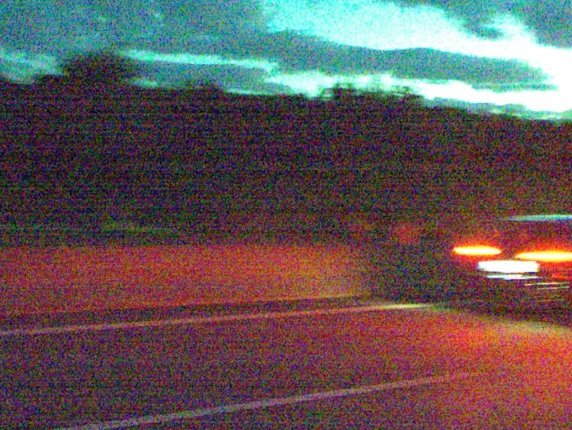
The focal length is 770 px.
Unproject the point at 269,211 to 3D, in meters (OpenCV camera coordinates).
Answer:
(-1.08, -0.23, 45.49)

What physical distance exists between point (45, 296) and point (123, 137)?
117 feet

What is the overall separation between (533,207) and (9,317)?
54.1 metres

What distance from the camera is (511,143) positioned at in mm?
69016

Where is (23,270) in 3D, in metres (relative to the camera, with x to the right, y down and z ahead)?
(-3.42, 0.70, 9.65)

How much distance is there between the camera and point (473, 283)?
9.96 m

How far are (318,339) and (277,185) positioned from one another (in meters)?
39.4

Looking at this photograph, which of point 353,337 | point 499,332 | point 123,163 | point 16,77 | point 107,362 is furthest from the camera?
point 16,77

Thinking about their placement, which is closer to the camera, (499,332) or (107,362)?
(107,362)

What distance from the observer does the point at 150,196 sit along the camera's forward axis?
43.6m

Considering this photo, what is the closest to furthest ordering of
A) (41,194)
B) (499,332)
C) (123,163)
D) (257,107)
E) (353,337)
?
(353,337), (499,332), (41,194), (123,163), (257,107)

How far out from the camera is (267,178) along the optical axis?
159 ft

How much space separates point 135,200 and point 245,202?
6539 millimetres

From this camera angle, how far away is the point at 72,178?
42.9 m

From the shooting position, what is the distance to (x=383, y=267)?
364 inches

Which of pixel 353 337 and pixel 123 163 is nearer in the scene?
pixel 353 337

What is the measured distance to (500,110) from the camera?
7010cm

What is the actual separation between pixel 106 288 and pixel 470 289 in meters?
4.64

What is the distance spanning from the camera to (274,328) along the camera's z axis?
9.49 meters

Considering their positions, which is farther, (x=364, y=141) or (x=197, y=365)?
(x=364, y=141)

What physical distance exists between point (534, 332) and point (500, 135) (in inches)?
2389

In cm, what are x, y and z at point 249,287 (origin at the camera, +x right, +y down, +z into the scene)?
(-58, 107, 1193)

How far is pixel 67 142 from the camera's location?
4311 centimetres
